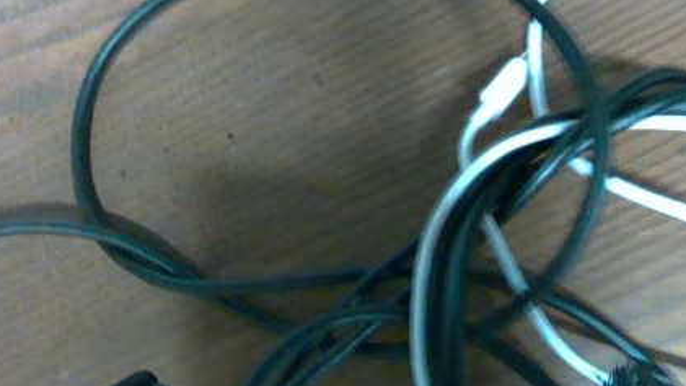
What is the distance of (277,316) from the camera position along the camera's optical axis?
0.505ft

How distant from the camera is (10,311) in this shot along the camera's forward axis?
16.8 cm

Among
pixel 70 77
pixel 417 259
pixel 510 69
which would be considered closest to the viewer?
pixel 417 259

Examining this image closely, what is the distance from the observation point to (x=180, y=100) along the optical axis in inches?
6.90

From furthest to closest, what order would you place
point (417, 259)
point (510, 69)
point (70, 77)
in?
point (70, 77), point (510, 69), point (417, 259)

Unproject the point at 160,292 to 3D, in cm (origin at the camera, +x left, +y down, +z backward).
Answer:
(5.4, 3.0, -16.2)

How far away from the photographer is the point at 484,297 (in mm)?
145

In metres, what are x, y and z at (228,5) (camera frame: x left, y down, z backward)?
(0.037, -0.061, -0.180)

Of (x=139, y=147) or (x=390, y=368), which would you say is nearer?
(x=390, y=368)

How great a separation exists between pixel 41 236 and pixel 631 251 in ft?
0.583

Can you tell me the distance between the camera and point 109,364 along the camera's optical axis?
6.26 inches

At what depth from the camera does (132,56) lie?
0.596ft

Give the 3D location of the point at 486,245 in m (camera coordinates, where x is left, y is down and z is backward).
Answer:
(-0.041, 0.015, -0.148)

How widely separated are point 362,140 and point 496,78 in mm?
45

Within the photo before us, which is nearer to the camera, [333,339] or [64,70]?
[333,339]

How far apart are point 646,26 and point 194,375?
0.170 m

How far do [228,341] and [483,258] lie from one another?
7.7cm

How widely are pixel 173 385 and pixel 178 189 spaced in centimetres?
5.8

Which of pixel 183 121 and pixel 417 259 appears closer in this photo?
pixel 417 259

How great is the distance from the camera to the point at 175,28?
18.1cm

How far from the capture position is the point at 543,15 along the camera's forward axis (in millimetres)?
159

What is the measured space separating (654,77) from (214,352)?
5.89 inches

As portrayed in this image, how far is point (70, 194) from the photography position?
174 millimetres
